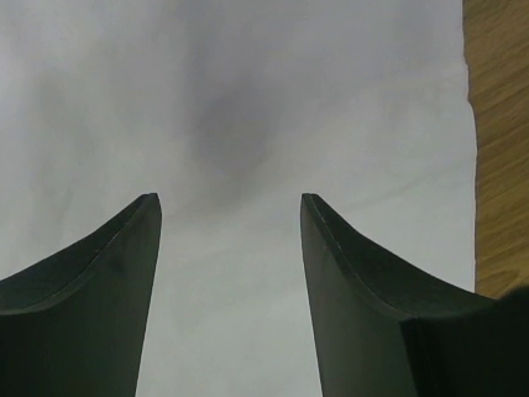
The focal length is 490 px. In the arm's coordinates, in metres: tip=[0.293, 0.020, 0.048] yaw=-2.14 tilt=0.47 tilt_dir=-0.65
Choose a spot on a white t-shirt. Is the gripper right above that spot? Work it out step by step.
White t-shirt: at (215, 27)
Spot straight below the gripper: (227, 157)
Error right in the image: about -0.003 m
Error up in the image: about 0.049 m
Image right, in the arm's axes = (cos(yaw), sin(yaw)) = (cos(-2.14), sin(-2.14)) = (-0.539, -0.842)
Image up, in the arm's axes = (-sin(yaw), cos(yaw)) = (0.842, -0.539)
Move = error right * image right + error up * image up = -0.003 * (-0.539, -0.842) + 0.049 * (0.842, -0.539) = (0.043, -0.024) m
Goal = tip + move = (0.293, 0.020) + (0.043, -0.024) = (0.336, -0.004) m
Distance to move = sqrt(0.043^2 + (-0.024)^2) = 0.049 m
Lined up (within 0.02 m)? 0.049 >= 0.02, so no
